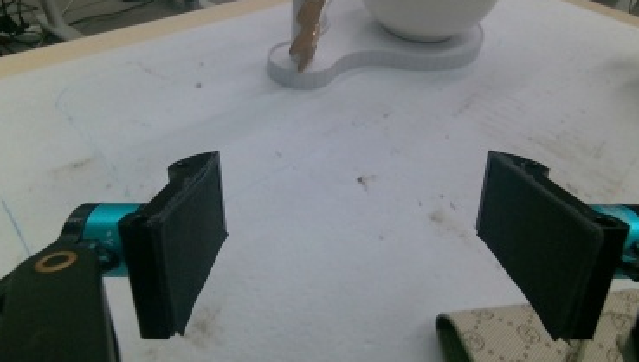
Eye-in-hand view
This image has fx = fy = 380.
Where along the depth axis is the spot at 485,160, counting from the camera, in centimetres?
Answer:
Roughly 26.8 centimetres from the viewpoint.
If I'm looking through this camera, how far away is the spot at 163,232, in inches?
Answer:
2.8 inches from the camera.
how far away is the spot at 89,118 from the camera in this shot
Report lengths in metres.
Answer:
It's about 0.259 metres away.
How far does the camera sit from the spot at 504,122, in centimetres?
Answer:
That's 30.4 centimetres.
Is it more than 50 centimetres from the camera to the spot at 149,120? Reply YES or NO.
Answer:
NO
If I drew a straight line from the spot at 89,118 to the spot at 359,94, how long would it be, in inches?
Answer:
Around 8.0 inches, point to point.
